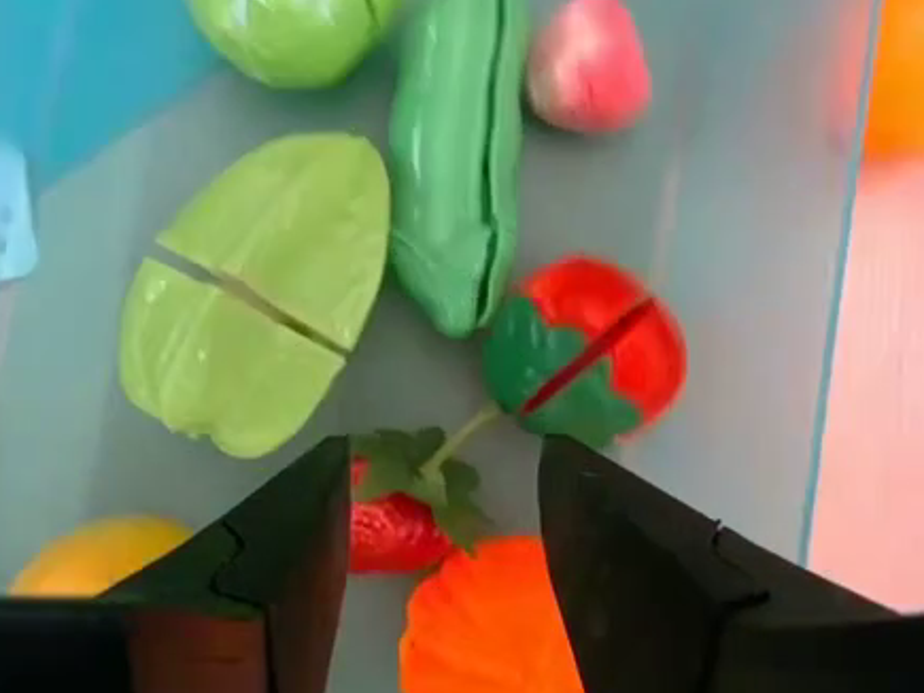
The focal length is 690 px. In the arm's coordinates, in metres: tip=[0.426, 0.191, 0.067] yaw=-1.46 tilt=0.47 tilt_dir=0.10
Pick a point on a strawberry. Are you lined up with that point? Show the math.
Strawberry: pixel (402, 521)
Where the gripper would land: (430, 456)
Gap right in the image ~ -0.008 m
Gap up in the image ~ -0.014 m
Image right, in the arm's axes = (cos(yaw), sin(yaw)) = (cos(-1.46), sin(-1.46)) = (0.111, -0.994)
Image up, in the arm's axes = (-sin(yaw), cos(yaw)) = (0.994, 0.111)
Move = gap right * image right + gap up * image up = -0.008 * (0.111, -0.994) + (-0.014) * (0.994, 0.111) = (-0.015, 0.006) m
Target = tip + move = (0.426, 0.191) + (-0.015, 0.006) = (0.411, 0.197) m
Length of the move = sqrt((-0.015)**2 + 0.006**2) = 0.016 m
Lined up (within 0.02 m)? 0.016 < 0.02, so yes
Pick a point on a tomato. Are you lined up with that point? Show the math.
Tomato: pixel (589, 356)
Where the gripper would land: (430, 456)
Gap right in the image ~ 0.032 m
Gap up in the image ~ 0.022 m
Image right, in the arm's axes = (cos(yaw), sin(yaw)) = (cos(-1.46), sin(-1.46)) = (0.111, -0.994)
Image up, in the arm's axes = (-sin(yaw), cos(yaw)) = (0.994, 0.111)
Move = gap right * image right + gap up * image up = 0.032 * (0.111, -0.994) + 0.022 * (0.994, 0.111) = (0.025, -0.029) m
Target = tip + move = (0.426, 0.191) + (0.025, -0.029) = (0.451, 0.162) m
Length of the move = sqrt(0.025**2 + (-0.029)**2) = 0.038 m
Lined up (within 0.02 m)? 0.038 >= 0.02, so no
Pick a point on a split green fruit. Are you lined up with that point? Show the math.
Split green fruit: pixel (258, 290)
Where the gripper would land: (430, 456)
Gap right in the image ~ -0.036 m
Gap up in the image ~ 0.034 m
Image right, in the arm's axes = (cos(yaw), sin(yaw)) = (cos(-1.46), sin(-1.46)) = (0.111, -0.994)
Image up, in the arm's axes = (-sin(yaw), cos(yaw)) = (0.994, 0.111)
Move = gap right * image right + gap up * image up = -0.036 * (0.111, -0.994) + 0.034 * (0.994, 0.111) = (0.030, 0.040) m
Target = tip + move = (0.426, 0.191) + (0.030, 0.040) = (0.456, 0.231) m
Length of the move = sqrt(0.030**2 + 0.040**2) = 0.050 m
Lined up (within 0.02 m)? 0.050 >= 0.02, so no
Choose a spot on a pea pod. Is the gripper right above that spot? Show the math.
Pea pod: pixel (453, 154)
Where the gripper would land: (430, 456)
Gap right in the image ~ 0.006 m
Gap up in the image ~ 0.069 m
Image right, in the arm's axes = (cos(yaw), sin(yaw)) = (cos(-1.46), sin(-1.46)) = (0.111, -0.994)
Image up, in the arm's axes = (-sin(yaw), cos(yaw)) = (0.994, 0.111)
Move = gap right * image right + gap up * image up = 0.006 * (0.111, -0.994) + 0.069 * (0.994, 0.111) = (0.069, 0.002) m
Target = tip + move = (0.426, 0.191) + (0.069, 0.002) = (0.495, 0.193) m
Length of the move = sqrt(0.069**2 + 0.002**2) = 0.069 m
Lined up (within 0.02 m)? 0.069 >= 0.02, so no
